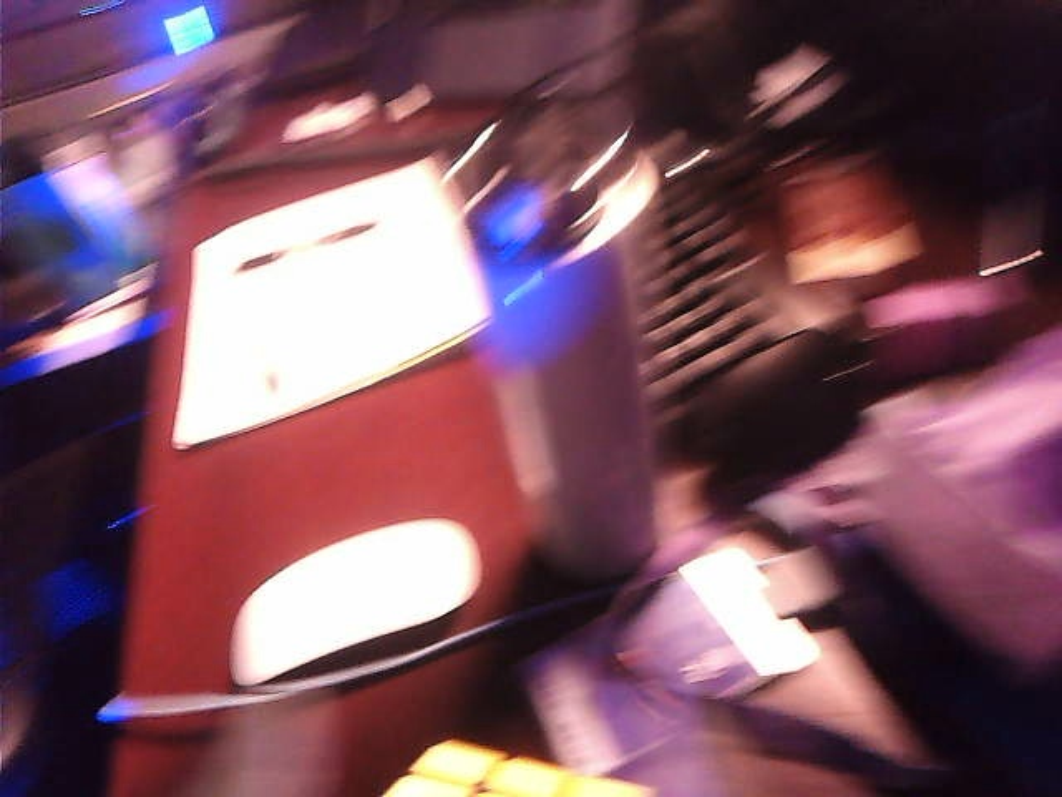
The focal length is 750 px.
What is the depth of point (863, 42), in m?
0.58
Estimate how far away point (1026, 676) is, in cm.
26.7
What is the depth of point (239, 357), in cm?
55.7
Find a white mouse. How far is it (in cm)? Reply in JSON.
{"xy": [389, 580], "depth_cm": 37.1}
